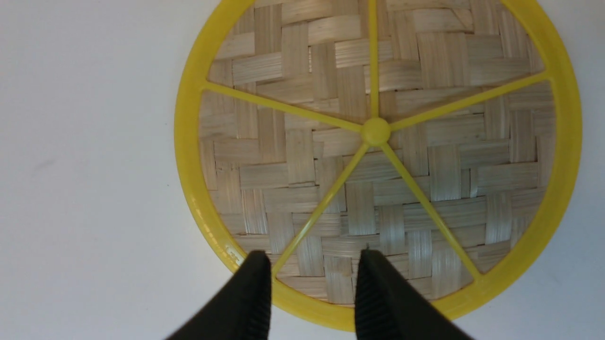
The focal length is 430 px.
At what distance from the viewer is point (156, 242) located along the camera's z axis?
0.847 ft

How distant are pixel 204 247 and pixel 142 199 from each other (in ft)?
0.155

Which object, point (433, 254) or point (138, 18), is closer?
point (433, 254)

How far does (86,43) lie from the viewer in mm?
254

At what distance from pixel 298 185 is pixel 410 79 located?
0.078 meters

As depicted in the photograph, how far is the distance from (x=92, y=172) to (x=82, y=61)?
0.216ft

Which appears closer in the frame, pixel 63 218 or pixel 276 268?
pixel 276 268

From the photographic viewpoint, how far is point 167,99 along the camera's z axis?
253mm

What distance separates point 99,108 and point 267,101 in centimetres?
10.7

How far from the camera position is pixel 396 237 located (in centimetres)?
22.2

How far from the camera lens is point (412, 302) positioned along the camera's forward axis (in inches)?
3.40

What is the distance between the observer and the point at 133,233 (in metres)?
0.259

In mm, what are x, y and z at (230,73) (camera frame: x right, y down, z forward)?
(-41, -56, 233)

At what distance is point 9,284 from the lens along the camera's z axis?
0.266 meters

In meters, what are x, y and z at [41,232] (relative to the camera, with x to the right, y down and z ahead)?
(-0.161, 0.035, 0.263)

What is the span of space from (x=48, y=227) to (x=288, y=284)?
0.153 meters

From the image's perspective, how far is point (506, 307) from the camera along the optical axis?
0.244m

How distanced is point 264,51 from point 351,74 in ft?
0.161

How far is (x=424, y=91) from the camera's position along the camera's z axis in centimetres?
21.4

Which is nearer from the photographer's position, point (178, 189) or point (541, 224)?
point (541, 224)

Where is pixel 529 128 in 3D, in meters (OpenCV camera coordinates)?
(0.115, -0.024, 0.220)
